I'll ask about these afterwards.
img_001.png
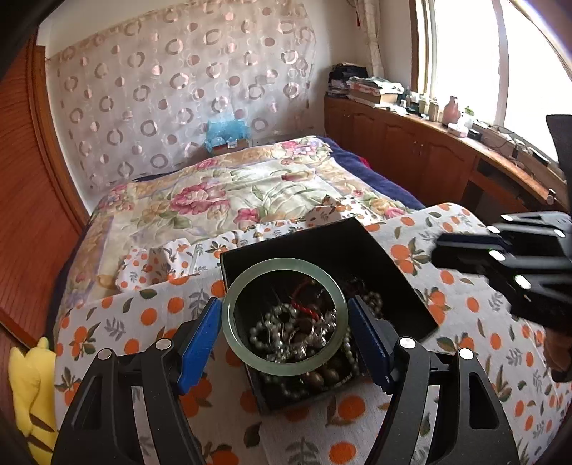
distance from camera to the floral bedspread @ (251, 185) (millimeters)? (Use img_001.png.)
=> 938 millimeters
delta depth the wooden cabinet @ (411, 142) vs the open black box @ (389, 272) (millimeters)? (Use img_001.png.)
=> 991 millimeters
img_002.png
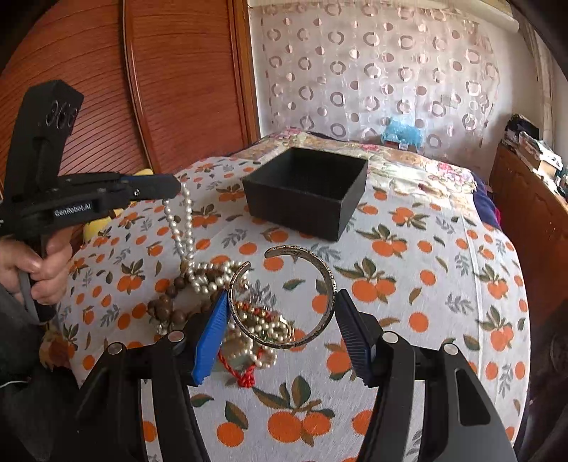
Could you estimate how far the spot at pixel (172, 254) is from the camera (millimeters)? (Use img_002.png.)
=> 256 millimeters
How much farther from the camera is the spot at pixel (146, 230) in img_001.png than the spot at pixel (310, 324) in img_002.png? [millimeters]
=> 584 millimeters
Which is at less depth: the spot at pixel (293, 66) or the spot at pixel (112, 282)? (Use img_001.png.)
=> the spot at pixel (112, 282)
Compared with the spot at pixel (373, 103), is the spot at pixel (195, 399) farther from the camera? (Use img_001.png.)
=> no
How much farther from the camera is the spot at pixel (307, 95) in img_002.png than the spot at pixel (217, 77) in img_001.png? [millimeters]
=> 452 millimeters
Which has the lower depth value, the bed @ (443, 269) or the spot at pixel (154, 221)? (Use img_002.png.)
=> the bed @ (443, 269)
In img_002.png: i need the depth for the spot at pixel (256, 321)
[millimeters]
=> 171 millimeters
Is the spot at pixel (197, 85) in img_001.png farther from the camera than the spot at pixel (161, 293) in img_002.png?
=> yes
